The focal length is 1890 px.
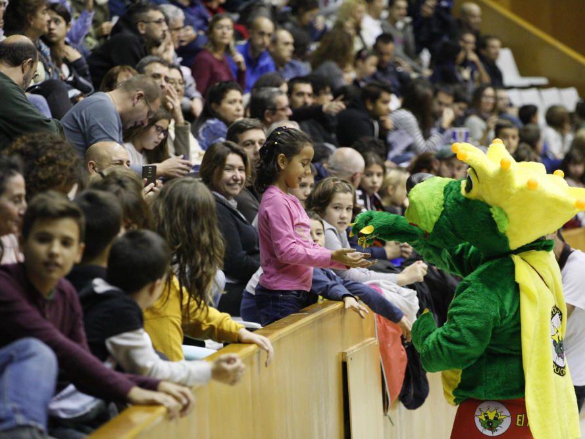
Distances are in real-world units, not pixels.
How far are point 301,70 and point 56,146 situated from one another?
11.8m

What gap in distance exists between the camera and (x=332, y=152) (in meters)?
13.3

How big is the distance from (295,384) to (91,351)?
7.64 feet

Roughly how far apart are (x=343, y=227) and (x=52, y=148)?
151 inches

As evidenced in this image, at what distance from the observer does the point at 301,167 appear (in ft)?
28.5

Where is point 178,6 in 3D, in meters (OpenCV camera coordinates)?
(-1.06, -1.99, 17.65)

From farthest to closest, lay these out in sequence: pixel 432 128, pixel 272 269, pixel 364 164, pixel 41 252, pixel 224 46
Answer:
pixel 432 128, pixel 224 46, pixel 364 164, pixel 272 269, pixel 41 252

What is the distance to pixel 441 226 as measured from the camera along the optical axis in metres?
7.53

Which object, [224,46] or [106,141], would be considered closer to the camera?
[106,141]

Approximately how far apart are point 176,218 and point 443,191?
3.80ft

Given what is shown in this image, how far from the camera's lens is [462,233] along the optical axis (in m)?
7.50

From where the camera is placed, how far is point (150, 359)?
18.4 feet

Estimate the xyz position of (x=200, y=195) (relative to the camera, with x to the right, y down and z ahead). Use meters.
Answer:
(-0.35, -0.09, 7.21)

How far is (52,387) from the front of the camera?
4888 mm

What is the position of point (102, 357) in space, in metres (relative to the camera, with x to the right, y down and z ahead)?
(-0.57, 0.42, 5.71)

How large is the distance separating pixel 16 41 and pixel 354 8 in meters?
12.5

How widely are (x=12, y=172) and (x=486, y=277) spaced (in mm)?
2338

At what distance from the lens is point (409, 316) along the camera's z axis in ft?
33.0

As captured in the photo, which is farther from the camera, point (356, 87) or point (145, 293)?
point (356, 87)

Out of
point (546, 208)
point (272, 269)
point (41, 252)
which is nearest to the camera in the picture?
point (41, 252)

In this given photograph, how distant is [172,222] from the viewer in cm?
717

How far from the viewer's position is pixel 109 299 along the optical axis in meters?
5.59

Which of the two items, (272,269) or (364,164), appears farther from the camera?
(364,164)
